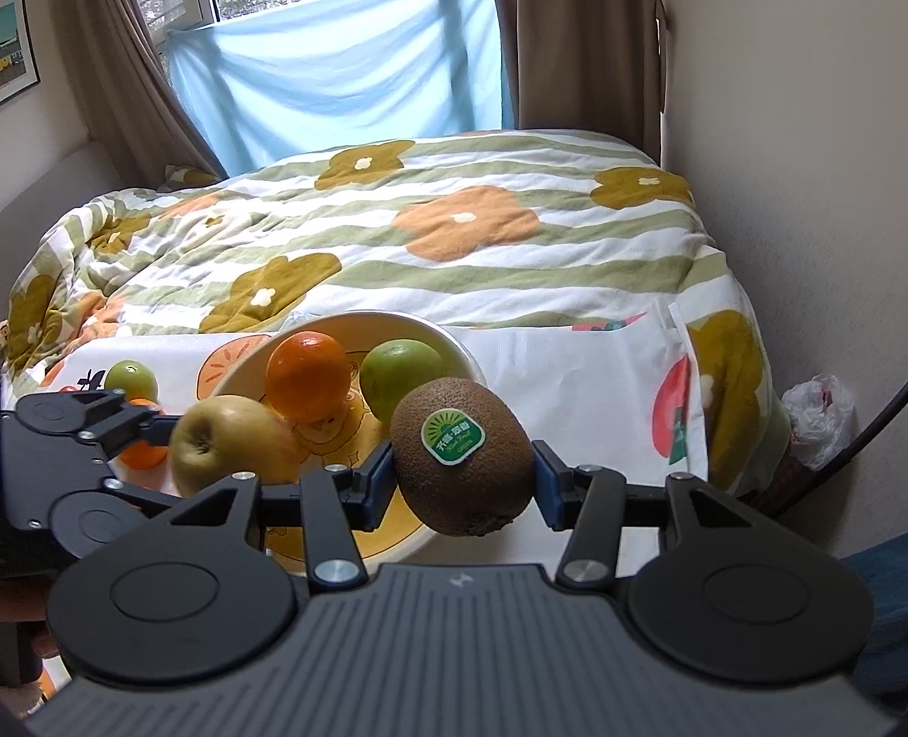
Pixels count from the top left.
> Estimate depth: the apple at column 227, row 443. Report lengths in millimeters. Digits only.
174
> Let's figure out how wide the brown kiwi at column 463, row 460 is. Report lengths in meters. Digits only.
0.041
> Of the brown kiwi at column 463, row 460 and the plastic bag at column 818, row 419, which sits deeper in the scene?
plastic bag
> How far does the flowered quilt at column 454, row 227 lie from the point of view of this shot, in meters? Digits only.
0.791
